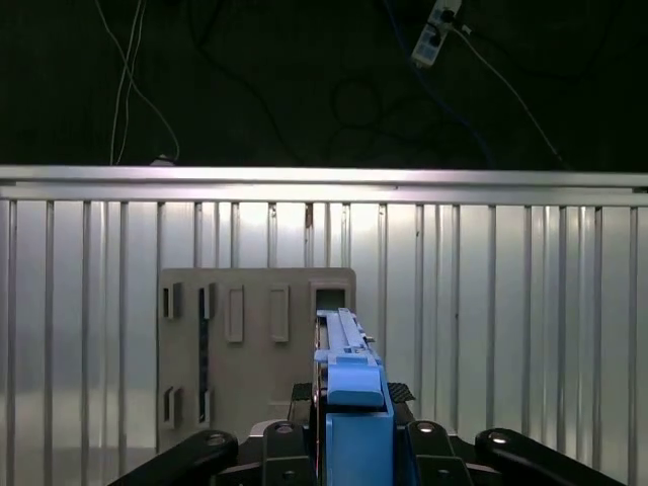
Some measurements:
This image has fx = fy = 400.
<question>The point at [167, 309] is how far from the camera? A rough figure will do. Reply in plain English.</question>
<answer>Relative to the camera, the point at [167, 309] sits at a depth of 40 centimetres.</answer>
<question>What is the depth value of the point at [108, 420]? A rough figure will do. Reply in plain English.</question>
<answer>Along the camera's viewing axis, the point at [108, 420] is 43 centimetres out.</answer>
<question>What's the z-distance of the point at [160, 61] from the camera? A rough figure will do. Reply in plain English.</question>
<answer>Looking through the camera, the point at [160, 61] is about 125 centimetres away.</answer>
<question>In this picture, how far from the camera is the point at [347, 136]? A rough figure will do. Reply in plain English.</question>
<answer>The point at [347, 136] has a depth from the camera of 125 centimetres.</answer>
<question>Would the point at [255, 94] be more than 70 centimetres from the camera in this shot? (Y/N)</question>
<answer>Y</answer>
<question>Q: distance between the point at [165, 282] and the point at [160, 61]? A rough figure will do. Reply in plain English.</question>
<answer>The distance separating the point at [165, 282] and the point at [160, 61] is roughly 111 centimetres.</answer>
